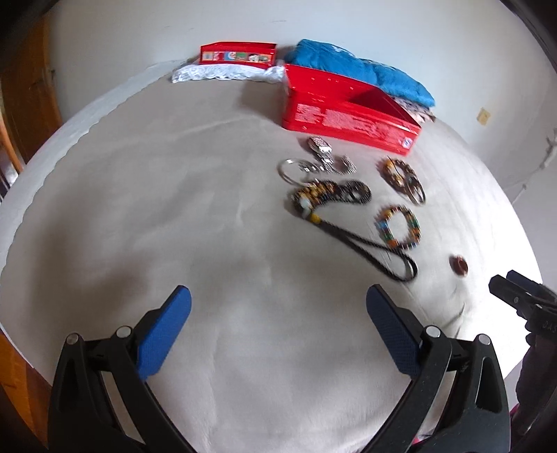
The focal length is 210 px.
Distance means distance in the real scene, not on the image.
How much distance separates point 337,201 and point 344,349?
155 mm

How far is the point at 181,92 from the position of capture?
0.381m

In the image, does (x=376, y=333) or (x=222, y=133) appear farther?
(x=222, y=133)

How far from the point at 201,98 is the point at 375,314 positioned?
456 millimetres

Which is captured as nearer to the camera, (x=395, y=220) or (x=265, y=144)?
(x=395, y=220)

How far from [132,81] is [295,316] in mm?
826

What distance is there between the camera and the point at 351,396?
119 mm

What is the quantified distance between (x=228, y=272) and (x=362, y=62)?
692 millimetres

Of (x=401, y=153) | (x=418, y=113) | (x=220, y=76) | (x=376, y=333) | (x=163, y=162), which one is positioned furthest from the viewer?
(x=418, y=113)

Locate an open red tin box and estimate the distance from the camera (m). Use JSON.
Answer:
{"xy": [348, 108], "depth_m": 0.281}

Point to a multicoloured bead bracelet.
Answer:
[399, 227]

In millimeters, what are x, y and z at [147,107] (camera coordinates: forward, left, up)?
(324, 271, 248)

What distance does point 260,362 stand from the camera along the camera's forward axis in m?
0.130

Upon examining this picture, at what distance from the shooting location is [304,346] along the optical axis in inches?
5.56

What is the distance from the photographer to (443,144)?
474 mm

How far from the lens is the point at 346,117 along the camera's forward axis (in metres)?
0.294

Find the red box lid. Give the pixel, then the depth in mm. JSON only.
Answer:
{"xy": [238, 54], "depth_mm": 463}

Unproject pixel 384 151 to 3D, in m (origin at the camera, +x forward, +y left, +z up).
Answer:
(0.336, -0.190, 0.140)

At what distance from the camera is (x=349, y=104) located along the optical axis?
0.901 ft

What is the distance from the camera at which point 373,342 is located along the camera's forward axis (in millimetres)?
147

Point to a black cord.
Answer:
(334,199)

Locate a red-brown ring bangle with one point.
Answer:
(459, 265)
